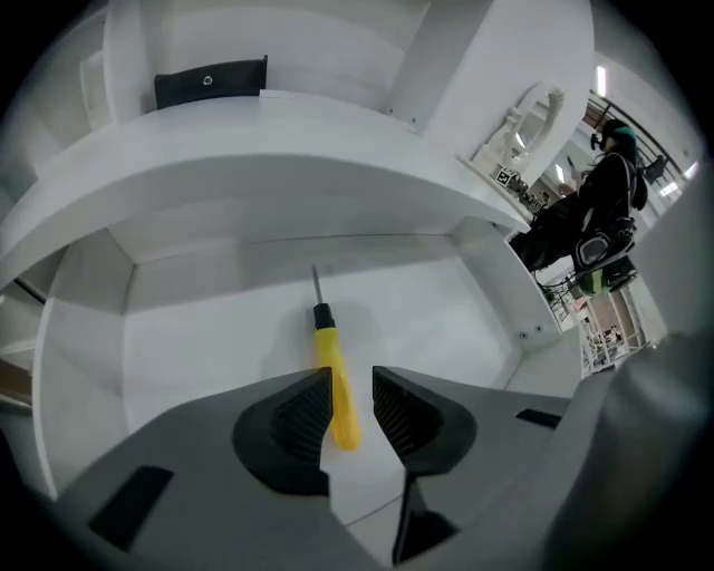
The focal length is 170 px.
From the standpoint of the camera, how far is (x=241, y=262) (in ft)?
0.48

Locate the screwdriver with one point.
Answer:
(337,374)

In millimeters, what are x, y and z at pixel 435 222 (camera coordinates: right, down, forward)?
(137, -109, 262)

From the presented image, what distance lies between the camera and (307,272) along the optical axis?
0.542 ft

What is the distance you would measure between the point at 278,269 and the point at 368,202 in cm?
12.0

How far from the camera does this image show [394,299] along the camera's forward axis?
18.5cm

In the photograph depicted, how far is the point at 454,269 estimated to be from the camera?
0.858ft

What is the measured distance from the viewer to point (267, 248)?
0.16 m

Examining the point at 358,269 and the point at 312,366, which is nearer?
the point at 312,366

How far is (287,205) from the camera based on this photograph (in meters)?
0.14

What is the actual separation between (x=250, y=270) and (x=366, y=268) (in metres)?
0.12

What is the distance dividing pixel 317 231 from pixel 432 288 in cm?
16.5

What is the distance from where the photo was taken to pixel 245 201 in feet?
0.39

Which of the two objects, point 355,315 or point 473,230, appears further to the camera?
point 473,230

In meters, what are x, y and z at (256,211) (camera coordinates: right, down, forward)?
(-0.088, -0.066, 0.130)

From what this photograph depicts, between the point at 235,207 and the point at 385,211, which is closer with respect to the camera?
the point at 235,207

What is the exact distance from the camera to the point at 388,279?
0.20 meters

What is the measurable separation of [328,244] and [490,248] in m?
0.30
